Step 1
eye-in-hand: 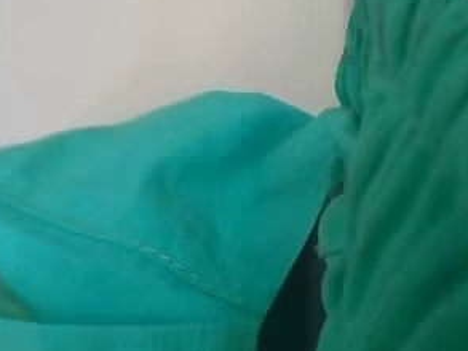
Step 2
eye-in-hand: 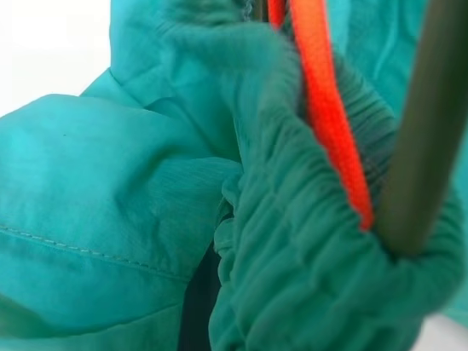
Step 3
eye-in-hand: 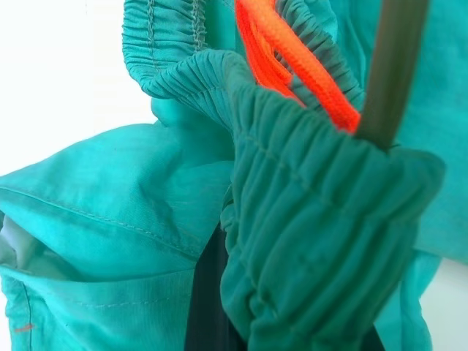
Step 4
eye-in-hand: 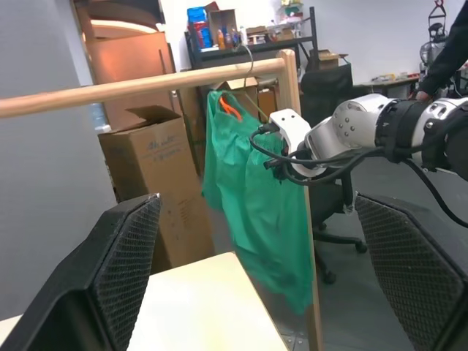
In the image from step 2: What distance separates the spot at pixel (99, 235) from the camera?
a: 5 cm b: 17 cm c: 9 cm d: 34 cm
c
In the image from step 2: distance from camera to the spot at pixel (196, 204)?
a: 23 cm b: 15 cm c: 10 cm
c
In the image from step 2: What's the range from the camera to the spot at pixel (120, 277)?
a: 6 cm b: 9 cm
b
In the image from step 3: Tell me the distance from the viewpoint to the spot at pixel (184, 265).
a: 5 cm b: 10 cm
b
